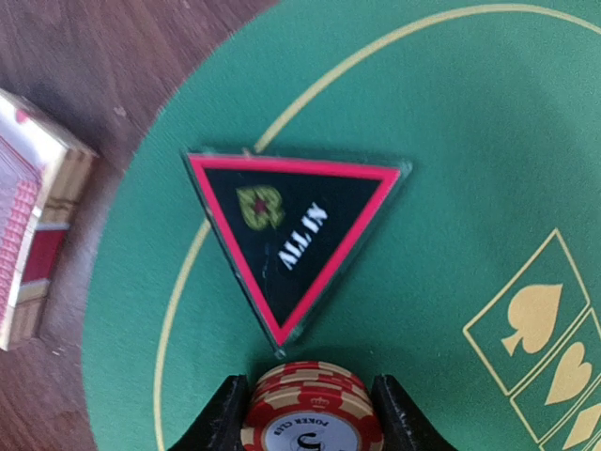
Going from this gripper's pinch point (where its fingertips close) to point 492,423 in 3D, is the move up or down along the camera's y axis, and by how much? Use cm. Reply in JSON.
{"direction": "down", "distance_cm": 2.8}

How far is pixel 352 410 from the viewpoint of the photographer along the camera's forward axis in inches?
2.91

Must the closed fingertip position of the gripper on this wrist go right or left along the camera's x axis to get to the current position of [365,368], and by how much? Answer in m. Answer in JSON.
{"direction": "right", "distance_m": 0.019}

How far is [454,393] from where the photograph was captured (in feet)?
0.321

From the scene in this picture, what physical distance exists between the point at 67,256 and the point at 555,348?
202 millimetres

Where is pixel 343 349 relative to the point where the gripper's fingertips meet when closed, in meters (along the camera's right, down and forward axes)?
(0.011, -0.013, 0.006)

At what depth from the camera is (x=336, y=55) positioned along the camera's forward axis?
97 millimetres

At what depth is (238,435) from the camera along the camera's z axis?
3.08 inches

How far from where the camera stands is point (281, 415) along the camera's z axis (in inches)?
2.90

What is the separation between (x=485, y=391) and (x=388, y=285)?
0.062m

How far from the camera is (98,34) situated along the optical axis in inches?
3.93

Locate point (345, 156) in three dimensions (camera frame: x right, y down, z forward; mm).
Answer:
(12, -21, 97)

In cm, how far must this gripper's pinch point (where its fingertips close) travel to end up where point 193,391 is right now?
4.2

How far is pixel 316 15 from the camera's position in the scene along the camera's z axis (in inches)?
3.83

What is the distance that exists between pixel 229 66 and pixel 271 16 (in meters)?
0.025

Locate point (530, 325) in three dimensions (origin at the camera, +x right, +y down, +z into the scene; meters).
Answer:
(0.087, 0.039, 0.097)

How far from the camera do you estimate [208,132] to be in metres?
0.098

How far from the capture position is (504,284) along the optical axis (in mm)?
97

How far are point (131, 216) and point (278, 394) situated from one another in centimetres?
7.4

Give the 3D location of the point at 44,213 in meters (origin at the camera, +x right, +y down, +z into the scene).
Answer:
(-0.090, -0.003, 0.084)

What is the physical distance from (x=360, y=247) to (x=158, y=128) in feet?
0.256

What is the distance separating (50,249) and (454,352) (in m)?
0.154
